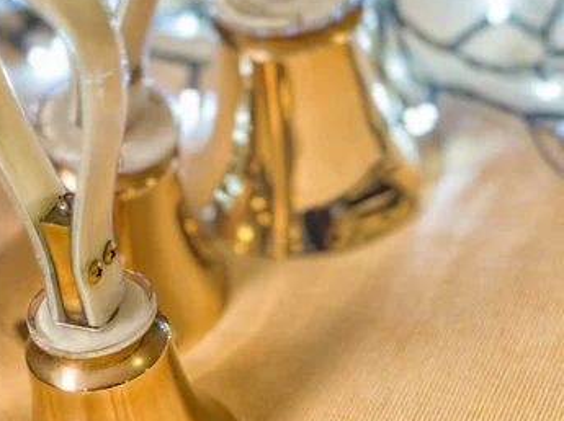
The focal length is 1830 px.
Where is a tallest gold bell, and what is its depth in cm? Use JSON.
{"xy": [309, 144], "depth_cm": 70.8}
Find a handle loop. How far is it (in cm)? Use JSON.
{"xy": [20, 136], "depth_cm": 55.9}
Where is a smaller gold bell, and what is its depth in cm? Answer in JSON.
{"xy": [87, 305], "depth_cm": 56.7}
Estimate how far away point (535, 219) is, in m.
0.718
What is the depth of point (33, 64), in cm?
84.0
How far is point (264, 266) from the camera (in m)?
0.721
